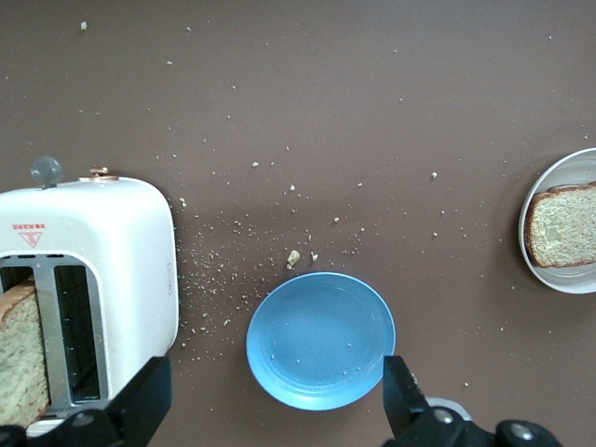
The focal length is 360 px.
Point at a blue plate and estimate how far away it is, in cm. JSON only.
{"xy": [321, 335], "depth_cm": 49.2}
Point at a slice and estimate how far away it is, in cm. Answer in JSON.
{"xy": [562, 218], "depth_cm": 46.8}
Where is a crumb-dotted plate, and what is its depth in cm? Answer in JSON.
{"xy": [574, 169], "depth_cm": 47.3}
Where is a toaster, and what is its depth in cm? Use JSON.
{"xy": [91, 237], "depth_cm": 28.7}
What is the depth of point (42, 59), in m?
0.40
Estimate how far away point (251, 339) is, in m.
0.47
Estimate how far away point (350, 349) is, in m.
0.50
